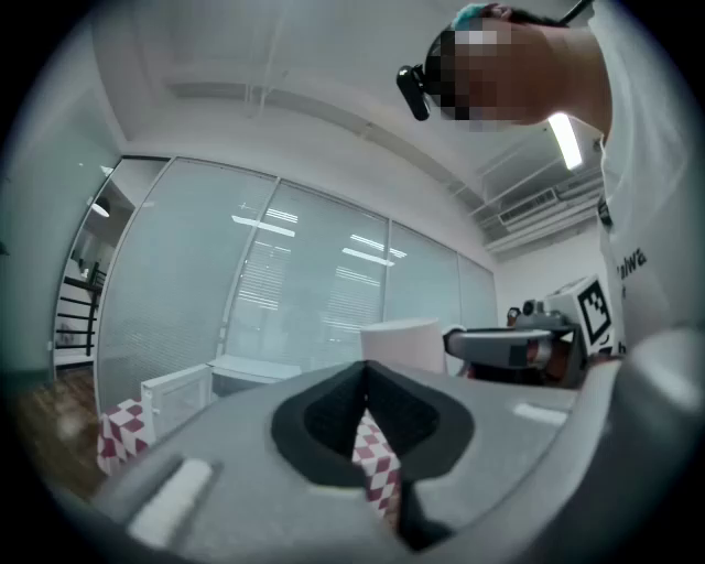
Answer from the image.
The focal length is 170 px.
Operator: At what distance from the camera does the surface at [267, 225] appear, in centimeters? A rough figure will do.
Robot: 109 centimeters.
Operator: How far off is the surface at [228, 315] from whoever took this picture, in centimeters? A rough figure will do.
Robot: 87 centimeters.
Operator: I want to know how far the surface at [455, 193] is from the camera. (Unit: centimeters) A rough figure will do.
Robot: 210 centimeters.
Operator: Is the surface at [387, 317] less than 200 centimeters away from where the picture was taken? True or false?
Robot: True.
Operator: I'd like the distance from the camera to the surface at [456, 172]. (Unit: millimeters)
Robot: 1743 millimeters.
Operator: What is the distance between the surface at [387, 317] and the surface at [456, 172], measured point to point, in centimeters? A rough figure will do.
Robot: 208 centimeters.
